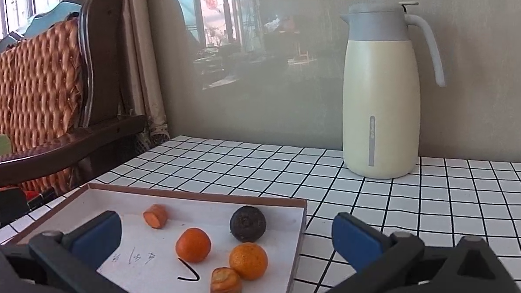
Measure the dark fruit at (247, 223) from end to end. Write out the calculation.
Actual size ≈ 4.3 cm
Opposite edges: (235, 237), (260, 211)
Size in the image = √((260 - 235)² + (237 - 211)²) = 36 px
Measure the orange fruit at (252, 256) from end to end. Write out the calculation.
Actual size ≈ 3.5 cm
Opposite edges: (237, 273), (261, 247)
Size in the image = √((261 - 237)² + (273 - 247)²) = 35 px
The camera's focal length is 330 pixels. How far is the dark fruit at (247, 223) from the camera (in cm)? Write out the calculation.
Depth = focal length × actual size / size in the image = 330 × 4.3 / 36 = 39.4 cm
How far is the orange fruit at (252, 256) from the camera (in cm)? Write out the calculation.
Depth = focal length × actual size / size in the image = 330 × 3.5 / 35 = 33.0 cm
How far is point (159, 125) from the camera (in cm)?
85.3
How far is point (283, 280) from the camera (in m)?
0.309
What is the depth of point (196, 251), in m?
0.339
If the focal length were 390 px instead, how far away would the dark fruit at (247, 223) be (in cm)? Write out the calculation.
Depth = focal length × actual size / size in the image = 390 × 4.3 / 36 = 46.6 cm
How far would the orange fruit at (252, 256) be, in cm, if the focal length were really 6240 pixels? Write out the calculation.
Depth = focal length × actual size / size in the image = 6240 × 3.5 / 35 = 624.0 cm
